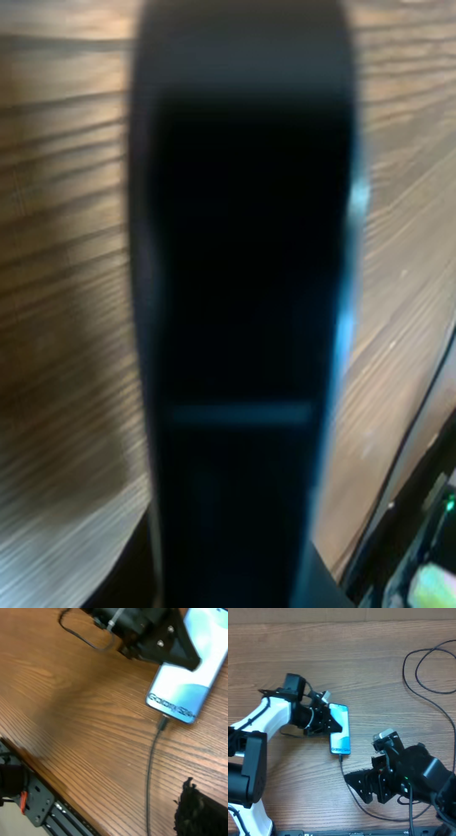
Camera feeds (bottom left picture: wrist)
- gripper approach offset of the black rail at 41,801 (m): 0.22
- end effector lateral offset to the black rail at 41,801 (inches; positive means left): 4
